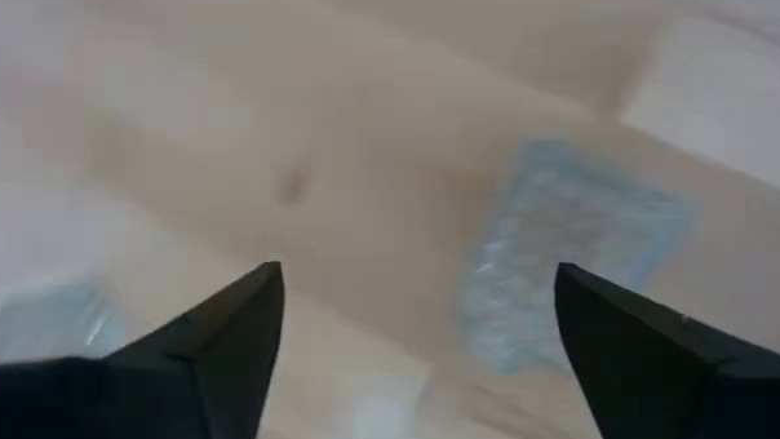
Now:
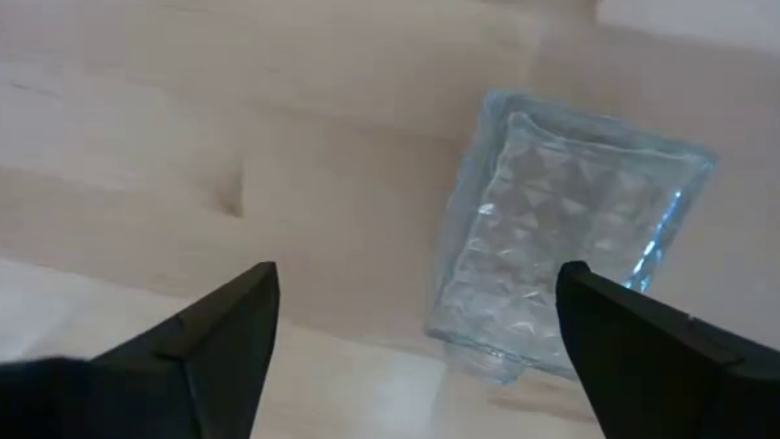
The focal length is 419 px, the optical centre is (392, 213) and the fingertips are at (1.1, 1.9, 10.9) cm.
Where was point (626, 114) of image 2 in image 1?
[630, 180]
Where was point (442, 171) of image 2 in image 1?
[473, 199]
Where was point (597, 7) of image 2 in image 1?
[625, 112]
